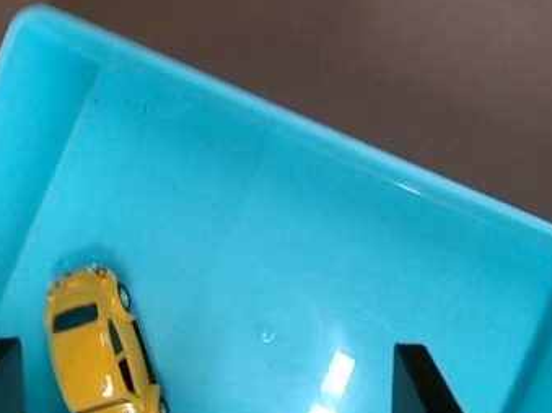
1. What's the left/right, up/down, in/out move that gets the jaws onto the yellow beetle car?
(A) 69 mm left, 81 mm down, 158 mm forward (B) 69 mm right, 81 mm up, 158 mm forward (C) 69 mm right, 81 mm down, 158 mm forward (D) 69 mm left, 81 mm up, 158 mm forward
(A) 69 mm left, 81 mm down, 158 mm forward
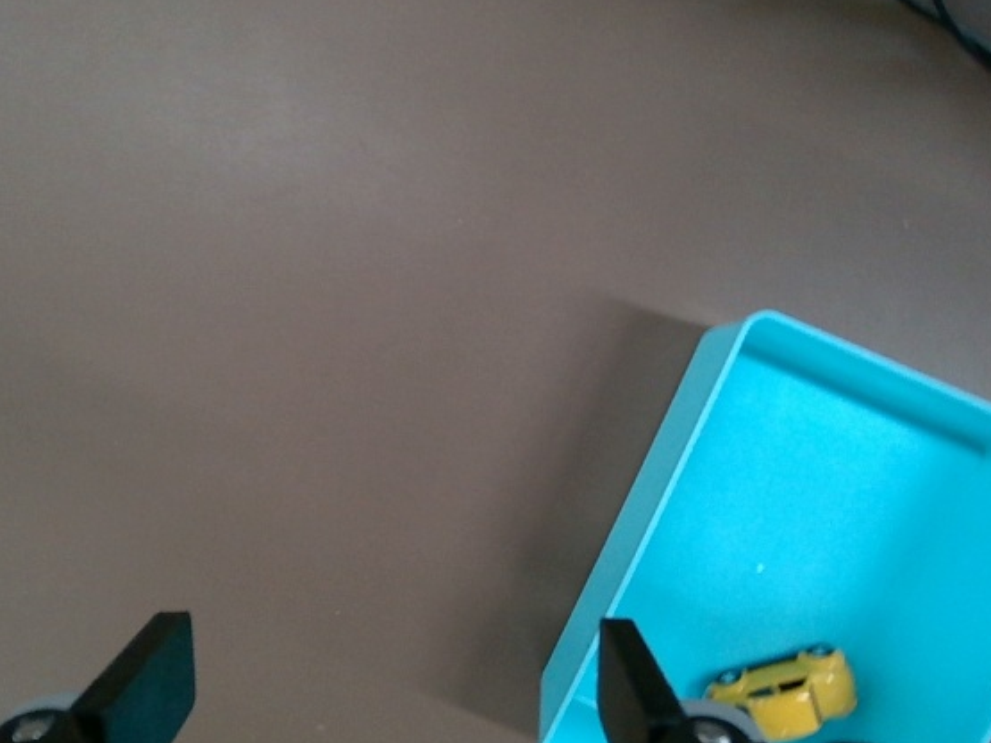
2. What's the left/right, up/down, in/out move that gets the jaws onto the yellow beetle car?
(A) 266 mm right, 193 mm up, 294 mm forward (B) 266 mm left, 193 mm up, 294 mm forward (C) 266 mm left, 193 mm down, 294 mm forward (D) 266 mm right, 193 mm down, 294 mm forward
(D) 266 mm right, 193 mm down, 294 mm forward
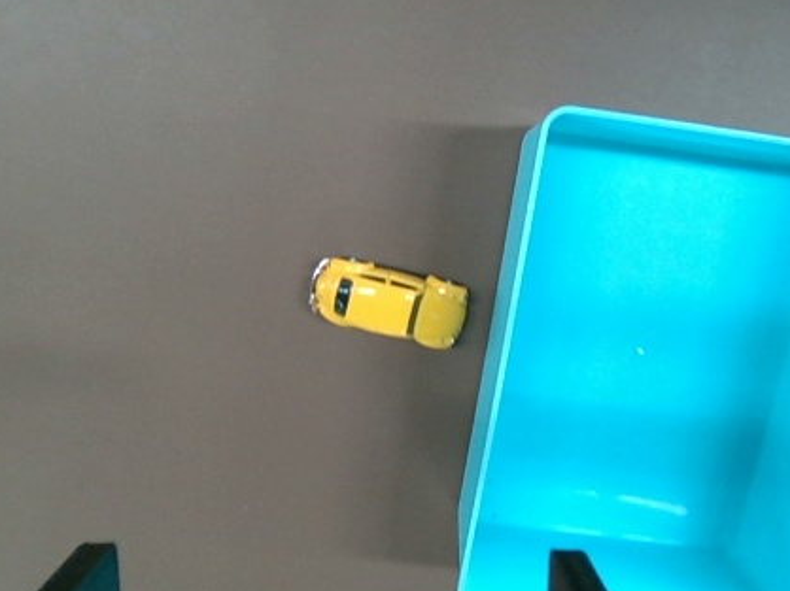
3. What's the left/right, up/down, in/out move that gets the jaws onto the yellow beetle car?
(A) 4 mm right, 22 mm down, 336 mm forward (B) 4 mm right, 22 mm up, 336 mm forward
(B) 4 mm right, 22 mm up, 336 mm forward
